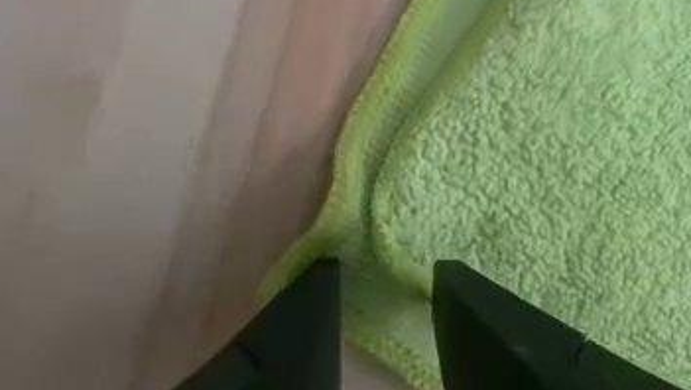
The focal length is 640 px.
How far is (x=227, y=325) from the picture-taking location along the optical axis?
10.0 centimetres

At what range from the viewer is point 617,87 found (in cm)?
13.5

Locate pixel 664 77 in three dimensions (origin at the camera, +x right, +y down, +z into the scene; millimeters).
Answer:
(70, -26, 140)

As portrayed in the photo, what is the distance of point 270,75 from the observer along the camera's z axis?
107mm

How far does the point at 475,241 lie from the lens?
0.117 m

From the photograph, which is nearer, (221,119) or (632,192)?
(221,119)

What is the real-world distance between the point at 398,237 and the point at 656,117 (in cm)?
6.9

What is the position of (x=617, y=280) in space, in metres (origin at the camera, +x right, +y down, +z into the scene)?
(0.055, 0.017, 0.129)

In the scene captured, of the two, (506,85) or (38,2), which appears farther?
(506,85)

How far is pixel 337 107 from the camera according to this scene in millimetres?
111

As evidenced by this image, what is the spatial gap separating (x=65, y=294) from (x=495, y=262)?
0.073 metres

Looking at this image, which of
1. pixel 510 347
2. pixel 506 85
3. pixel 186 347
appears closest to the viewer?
pixel 510 347

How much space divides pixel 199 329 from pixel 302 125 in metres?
0.037

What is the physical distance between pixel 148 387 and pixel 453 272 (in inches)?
1.93

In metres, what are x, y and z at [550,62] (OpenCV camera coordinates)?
(0.041, -0.027, 0.128)

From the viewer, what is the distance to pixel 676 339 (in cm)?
13.4

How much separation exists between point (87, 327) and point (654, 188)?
0.113 m

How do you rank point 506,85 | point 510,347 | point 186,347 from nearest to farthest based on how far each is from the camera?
point 510,347 < point 186,347 < point 506,85

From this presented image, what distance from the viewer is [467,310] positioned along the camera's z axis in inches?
3.44

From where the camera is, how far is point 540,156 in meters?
0.125

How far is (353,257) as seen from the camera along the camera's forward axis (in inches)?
4.27

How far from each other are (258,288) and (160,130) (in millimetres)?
29

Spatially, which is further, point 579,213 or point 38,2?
point 579,213
